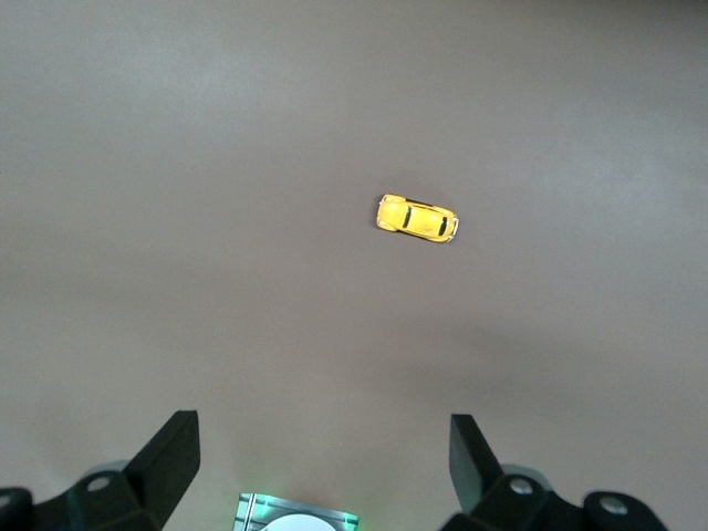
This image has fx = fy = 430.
Along the camera's viewing axis, pixel x=554, y=106 is 568 millimetres out.
The image puts pixel x=287, y=350 at a depth of 636 millimetres.
Looking at pixel x=404, y=360 and pixel x=344, y=20, what sits nearer the lens is pixel x=344, y=20.
